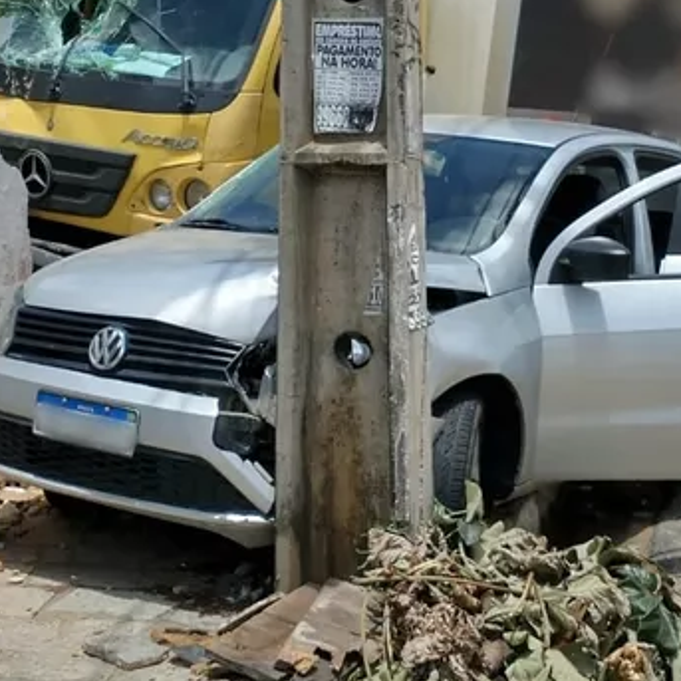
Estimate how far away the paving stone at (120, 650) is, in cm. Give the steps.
Opposite edges: (82, 646), (169, 655)
Physical size ≈ 26.3 cm
Apparent size = √((169 - 82)² + (655 - 646)²) = 87 px
Focal length ≈ 1560 px
Depth = focal length × physical size / apparent size = 1560 × 26.3 / 87 = 471.6 cm
